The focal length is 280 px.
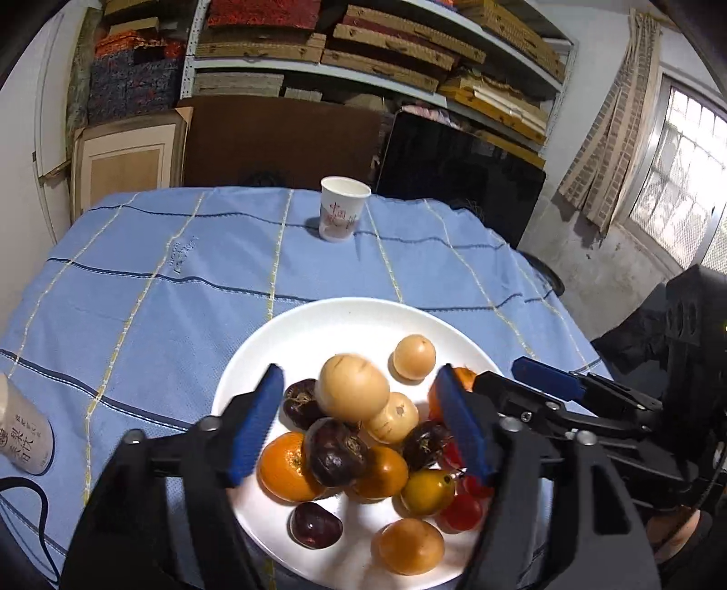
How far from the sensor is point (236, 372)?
183mm

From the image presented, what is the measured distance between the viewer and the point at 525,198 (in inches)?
52.92

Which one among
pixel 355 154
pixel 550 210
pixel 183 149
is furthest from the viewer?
pixel 550 210

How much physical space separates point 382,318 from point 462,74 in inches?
57.60

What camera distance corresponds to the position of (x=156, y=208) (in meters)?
0.365

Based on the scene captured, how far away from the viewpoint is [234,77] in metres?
0.795

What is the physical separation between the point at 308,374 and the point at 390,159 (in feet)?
3.619

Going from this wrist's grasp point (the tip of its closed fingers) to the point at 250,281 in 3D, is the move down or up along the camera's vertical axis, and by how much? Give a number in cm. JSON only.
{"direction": "up", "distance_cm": 5.6}

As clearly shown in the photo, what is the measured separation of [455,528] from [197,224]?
46.8cm

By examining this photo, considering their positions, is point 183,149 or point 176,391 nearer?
point 176,391

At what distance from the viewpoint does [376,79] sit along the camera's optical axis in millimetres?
920

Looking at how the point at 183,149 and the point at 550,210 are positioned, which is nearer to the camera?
the point at 183,149

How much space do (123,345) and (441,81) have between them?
1.469 metres

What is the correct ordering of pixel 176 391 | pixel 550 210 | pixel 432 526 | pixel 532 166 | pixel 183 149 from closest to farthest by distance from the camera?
pixel 432 526 < pixel 176 391 < pixel 183 149 < pixel 532 166 < pixel 550 210

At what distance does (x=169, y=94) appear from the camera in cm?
74.9

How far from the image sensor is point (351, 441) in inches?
5.61

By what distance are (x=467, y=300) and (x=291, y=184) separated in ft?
3.256

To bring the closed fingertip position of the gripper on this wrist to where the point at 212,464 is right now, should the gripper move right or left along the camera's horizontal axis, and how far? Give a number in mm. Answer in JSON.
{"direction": "left", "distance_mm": 40}

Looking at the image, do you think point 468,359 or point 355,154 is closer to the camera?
point 468,359

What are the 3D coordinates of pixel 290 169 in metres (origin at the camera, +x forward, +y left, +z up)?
(1.074, 0.292, 0.554)

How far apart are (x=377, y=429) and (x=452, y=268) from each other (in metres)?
0.322

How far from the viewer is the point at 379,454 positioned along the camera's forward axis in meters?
0.158

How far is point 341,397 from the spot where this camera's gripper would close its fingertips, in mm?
31

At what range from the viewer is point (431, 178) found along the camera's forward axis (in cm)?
116.5

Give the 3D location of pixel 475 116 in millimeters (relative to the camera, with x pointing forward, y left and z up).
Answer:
(1093, -580, 916)

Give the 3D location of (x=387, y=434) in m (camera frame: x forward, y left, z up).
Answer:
(0.176, -0.020, -0.093)

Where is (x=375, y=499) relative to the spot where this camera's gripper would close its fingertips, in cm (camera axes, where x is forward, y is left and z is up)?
(2.1, -1.1, -9.8)
